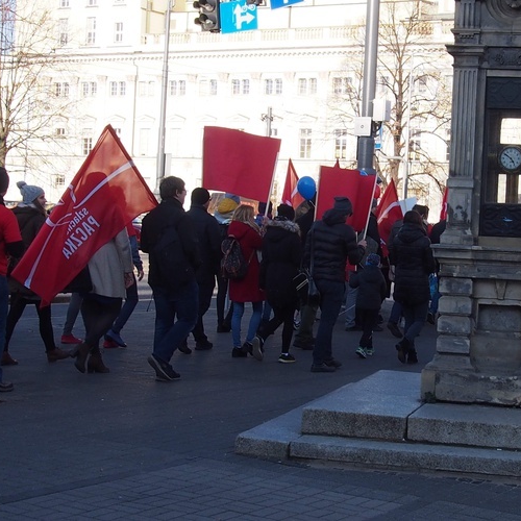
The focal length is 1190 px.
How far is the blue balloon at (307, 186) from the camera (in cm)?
1650.0
